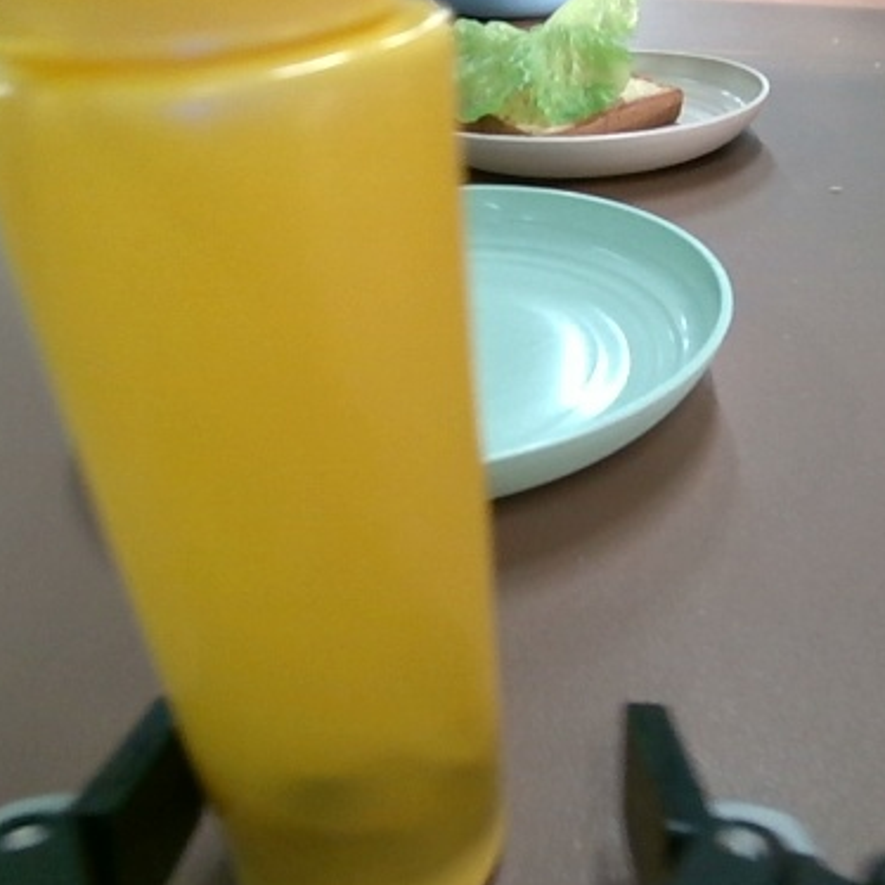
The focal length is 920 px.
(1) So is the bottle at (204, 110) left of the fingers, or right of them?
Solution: left
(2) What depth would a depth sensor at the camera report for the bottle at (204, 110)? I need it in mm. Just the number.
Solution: 72
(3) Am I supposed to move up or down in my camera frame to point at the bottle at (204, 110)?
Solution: up
